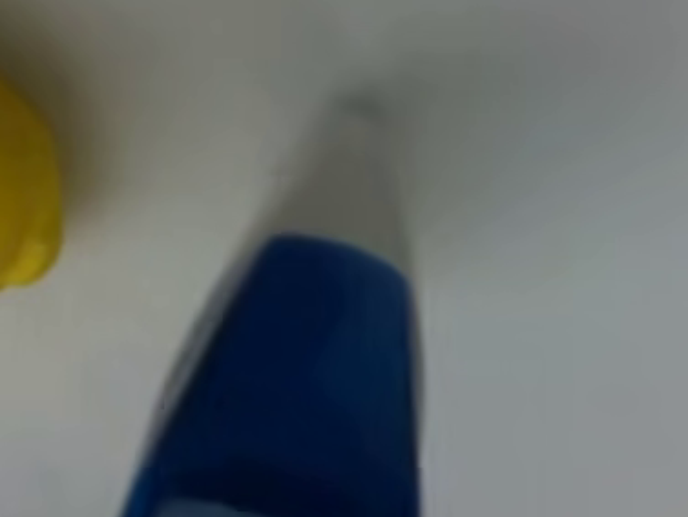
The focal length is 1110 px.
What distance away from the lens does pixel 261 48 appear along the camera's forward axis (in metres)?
0.286

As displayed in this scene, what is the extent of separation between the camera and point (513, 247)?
0.980 ft

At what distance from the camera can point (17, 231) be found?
0.806 ft

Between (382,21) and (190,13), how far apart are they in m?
0.049

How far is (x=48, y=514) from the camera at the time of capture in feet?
1.042

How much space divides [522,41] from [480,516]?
0.132m

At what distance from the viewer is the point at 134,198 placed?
296 millimetres

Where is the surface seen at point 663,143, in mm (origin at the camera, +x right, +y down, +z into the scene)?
(84, -30, 292)

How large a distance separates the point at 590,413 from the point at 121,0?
0.168 meters

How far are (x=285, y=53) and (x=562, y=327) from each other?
4.14 inches

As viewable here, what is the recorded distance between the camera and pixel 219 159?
293 millimetres

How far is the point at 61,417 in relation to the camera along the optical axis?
0.311 metres

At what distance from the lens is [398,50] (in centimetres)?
28.6

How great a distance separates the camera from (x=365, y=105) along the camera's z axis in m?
0.290

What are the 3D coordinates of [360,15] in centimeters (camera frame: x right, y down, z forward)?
(0.4, -6.3, 28.4)

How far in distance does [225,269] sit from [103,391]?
1.92 inches

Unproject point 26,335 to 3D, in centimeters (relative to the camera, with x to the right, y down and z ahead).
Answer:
(-8.6, 2.1, 30.5)

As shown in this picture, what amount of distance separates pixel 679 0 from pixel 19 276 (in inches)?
6.97
